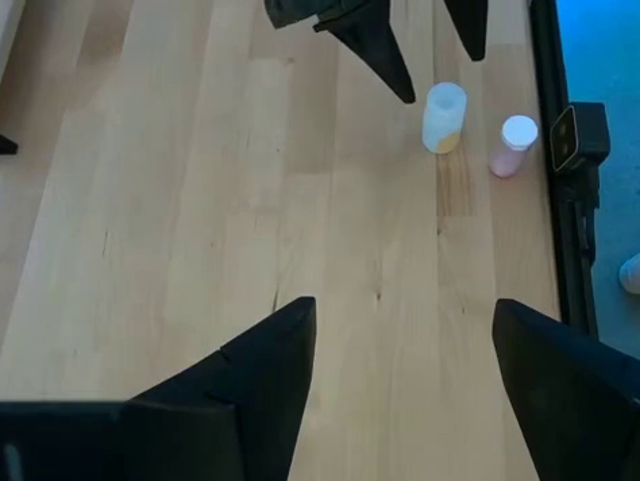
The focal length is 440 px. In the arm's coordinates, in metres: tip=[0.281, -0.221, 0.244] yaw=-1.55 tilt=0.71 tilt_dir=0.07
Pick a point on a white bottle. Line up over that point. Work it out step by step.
White bottle: at (447, 96)
Going straight down, the gripper lands at: (392, 383)
Error right in the image ~ 0.046 m
Error up in the image ~ 0.213 m
Image right, in the arm's axes = (cos(yaw), sin(yaw)) = (cos(-1.55), sin(-1.55)) = (0.021, -1.000)
Image up, in the arm's axes = (-sin(yaw), cos(yaw)) = (1.000, 0.021)
Move = error right * image right + error up * image up = 0.046 * (0.021, -1.000) + 0.213 * (1.000, 0.021) = (0.214, -0.042) m
Goal = tip + move = (0.281, -0.221) + (0.214, -0.042) = (0.495, -0.263) m
Length of the move = sqrt(0.214**2 + (-0.042)**2) = 0.218 m
Lined up before the move (within 0.02 m)? 0.218 >= 0.02, so no
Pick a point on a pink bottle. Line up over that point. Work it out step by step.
Pink bottle: at (519, 134)
Going straight down, the gripper lands at: (392, 383)
Error right in the image ~ 0.098 m
Error up in the image ~ 0.176 m
Image right, in the arm's axes = (cos(yaw), sin(yaw)) = (cos(-1.55), sin(-1.55)) = (0.021, -1.000)
Image up, in the arm's axes = (-sin(yaw), cos(yaw)) = (1.000, 0.021)
Move = error right * image right + error up * image up = 0.098 * (0.021, -1.000) + 0.176 * (1.000, 0.021) = (0.178, -0.094) m
Goal = tip + move = (0.281, -0.221) + (0.178, -0.094) = (0.459, -0.315) m
Length of the move = sqrt(0.178**2 + (-0.094)**2) = 0.201 m
Lined up before the move (within 0.02 m)? 0.201 >= 0.02, so no
